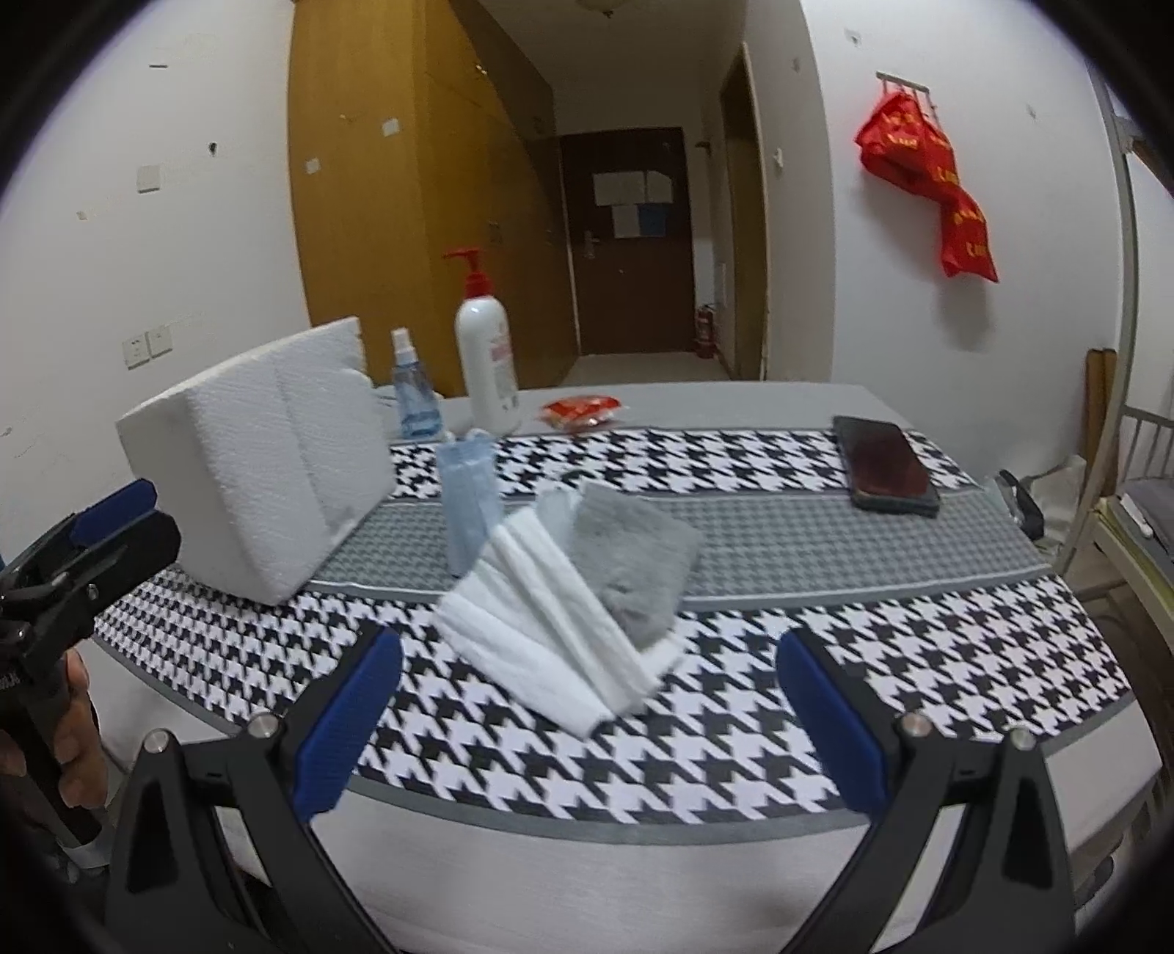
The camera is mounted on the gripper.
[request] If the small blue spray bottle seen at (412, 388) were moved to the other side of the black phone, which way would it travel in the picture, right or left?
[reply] right
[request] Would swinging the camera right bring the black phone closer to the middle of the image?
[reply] yes
